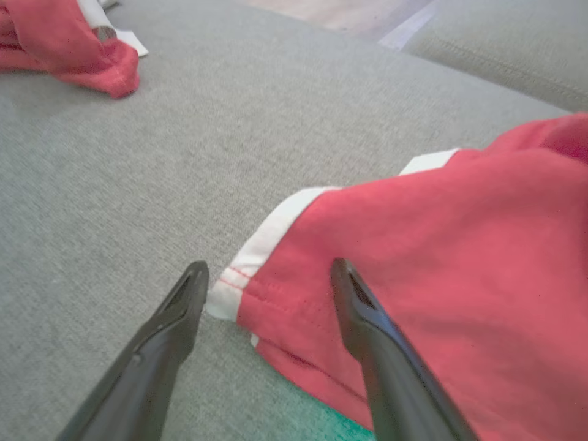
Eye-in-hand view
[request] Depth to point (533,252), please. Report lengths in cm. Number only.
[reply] 10.8
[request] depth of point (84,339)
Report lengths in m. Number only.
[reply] 0.098
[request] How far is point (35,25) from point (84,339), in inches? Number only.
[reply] 6.7
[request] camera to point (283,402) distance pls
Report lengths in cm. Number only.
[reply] 9.2
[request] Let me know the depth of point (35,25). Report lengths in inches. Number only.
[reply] 6.0
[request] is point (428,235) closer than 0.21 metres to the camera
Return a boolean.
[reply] true
